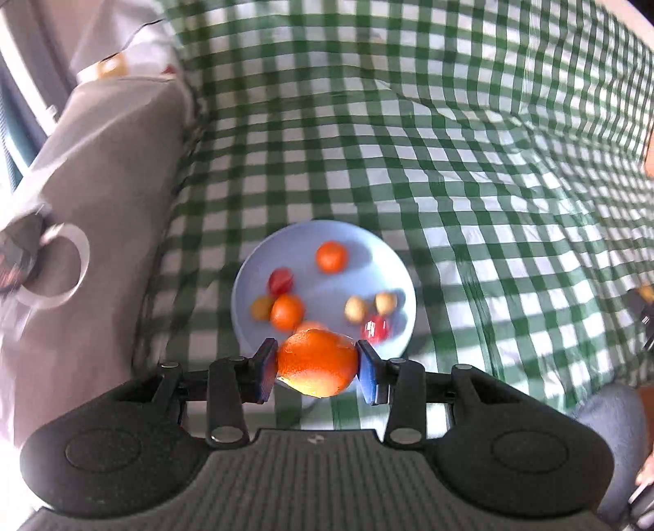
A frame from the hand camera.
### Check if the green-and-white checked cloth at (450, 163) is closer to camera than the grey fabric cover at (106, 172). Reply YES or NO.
NO

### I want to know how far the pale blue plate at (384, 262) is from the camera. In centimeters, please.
Around 35.0 cm

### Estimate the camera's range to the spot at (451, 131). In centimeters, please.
Around 49.4 cm

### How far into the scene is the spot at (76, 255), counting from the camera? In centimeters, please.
Around 20.9 cm

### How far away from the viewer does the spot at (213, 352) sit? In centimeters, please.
Around 30.7 cm

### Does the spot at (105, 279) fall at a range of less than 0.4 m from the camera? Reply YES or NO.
YES

